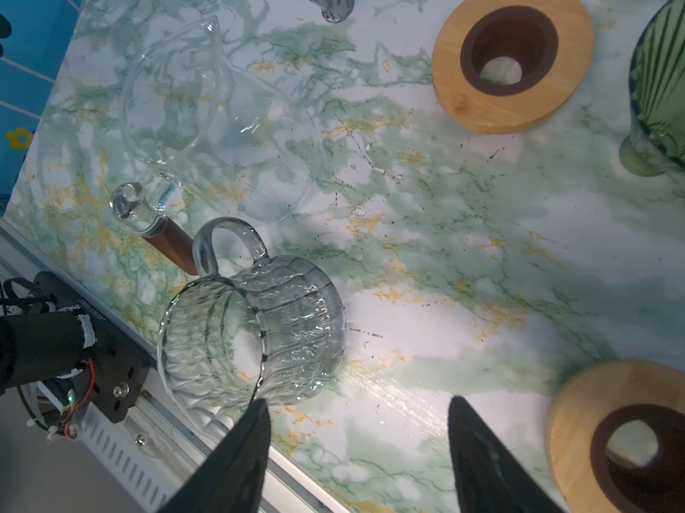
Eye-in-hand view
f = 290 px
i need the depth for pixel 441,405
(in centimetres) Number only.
21.0
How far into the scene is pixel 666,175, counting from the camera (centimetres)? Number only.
17.2
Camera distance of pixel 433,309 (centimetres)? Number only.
21.6
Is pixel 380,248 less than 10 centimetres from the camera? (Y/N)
N
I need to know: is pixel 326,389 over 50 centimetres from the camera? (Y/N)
N
